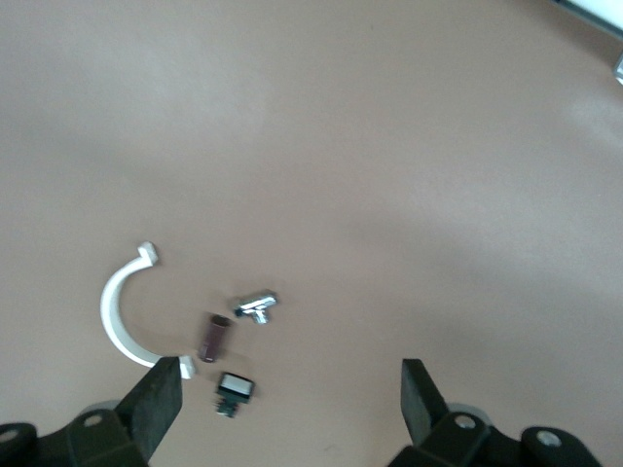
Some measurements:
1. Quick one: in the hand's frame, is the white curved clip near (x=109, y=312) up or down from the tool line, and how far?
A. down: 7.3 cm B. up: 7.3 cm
A. down: 7.3 cm
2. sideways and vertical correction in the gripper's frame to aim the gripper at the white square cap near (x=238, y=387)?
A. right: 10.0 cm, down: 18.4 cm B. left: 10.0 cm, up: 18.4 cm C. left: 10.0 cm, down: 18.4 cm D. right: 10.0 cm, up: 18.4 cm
C. left: 10.0 cm, down: 18.4 cm
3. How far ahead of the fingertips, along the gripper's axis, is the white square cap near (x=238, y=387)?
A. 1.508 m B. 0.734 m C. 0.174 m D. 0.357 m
D. 0.357 m
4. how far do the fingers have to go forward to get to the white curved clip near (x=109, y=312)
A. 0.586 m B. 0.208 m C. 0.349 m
C. 0.349 m
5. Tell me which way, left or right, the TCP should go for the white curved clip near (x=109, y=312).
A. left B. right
A. left
